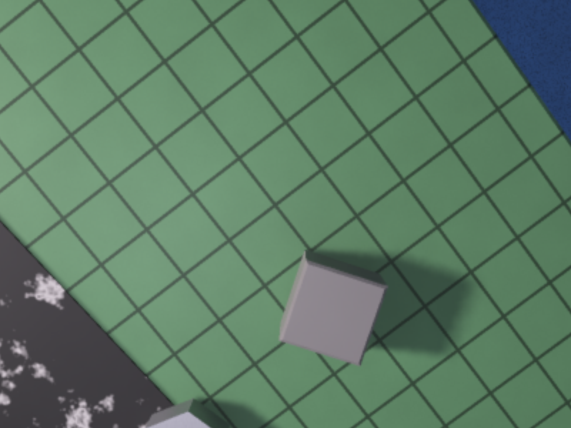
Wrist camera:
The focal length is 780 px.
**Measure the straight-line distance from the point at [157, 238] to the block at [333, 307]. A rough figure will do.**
~8 cm.

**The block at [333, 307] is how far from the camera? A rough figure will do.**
~28 cm.

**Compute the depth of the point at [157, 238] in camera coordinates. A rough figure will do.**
~31 cm.

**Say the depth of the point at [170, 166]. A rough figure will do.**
~31 cm.

